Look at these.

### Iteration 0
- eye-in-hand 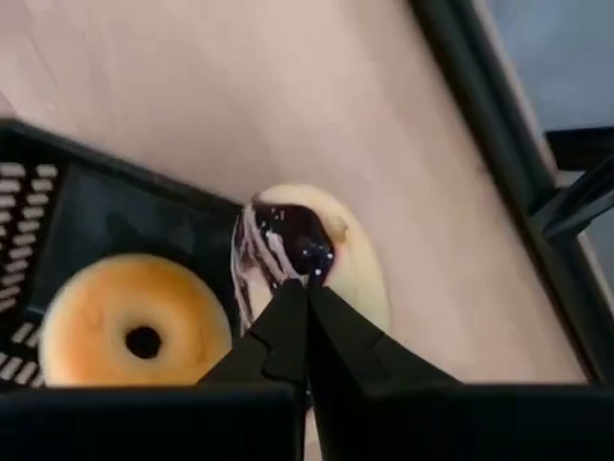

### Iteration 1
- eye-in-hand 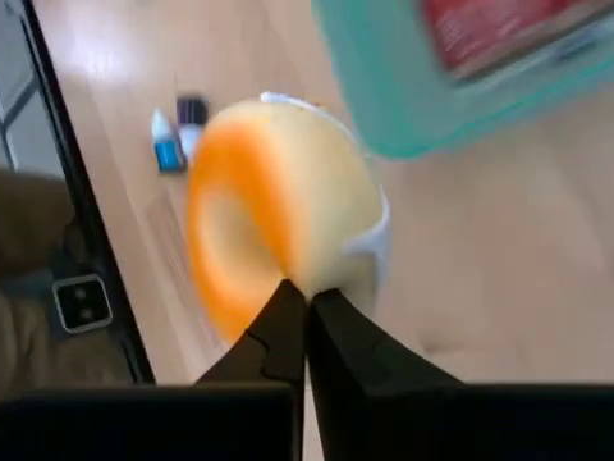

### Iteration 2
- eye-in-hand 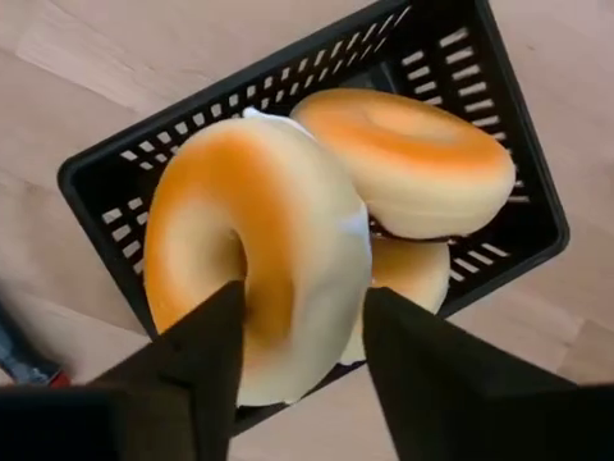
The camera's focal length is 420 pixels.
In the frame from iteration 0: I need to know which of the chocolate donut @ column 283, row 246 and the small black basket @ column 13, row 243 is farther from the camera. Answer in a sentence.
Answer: Of the chocolate donut @ column 283, row 246 and the small black basket @ column 13, row 243, the camera is farther from the small black basket.
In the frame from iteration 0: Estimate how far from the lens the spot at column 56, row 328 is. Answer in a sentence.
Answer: The camera is separated from the spot at column 56, row 328 by 150 mm.
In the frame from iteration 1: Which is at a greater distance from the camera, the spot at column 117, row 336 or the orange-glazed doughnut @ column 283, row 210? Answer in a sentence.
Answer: Of the spot at column 117, row 336 and the orange-glazed doughnut @ column 283, row 210, the more distant from the viewpoint is the spot at column 117, row 336.
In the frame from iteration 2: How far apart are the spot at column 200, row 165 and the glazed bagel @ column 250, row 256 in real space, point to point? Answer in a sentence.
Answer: The real-world distance between the spot at column 200, row 165 and the glazed bagel @ column 250, row 256 is approximately 27 mm.
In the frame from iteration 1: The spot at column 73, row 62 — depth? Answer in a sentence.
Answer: The spot at column 73, row 62 is at a depth of 369 mm.
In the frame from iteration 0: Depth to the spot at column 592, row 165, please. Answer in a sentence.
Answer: The range from the camera to the spot at column 592, row 165 is 231 mm.
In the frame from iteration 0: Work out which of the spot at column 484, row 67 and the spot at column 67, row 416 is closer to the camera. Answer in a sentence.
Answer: Between the spot at column 484, row 67 and the spot at column 67, row 416, the lens is nearest to the spot at column 67, row 416.
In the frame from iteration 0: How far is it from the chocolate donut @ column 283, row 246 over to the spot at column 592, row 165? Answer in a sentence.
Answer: Measured point to point, the chocolate donut @ column 283, row 246 and the spot at column 592, row 165 are 194 mm apart.
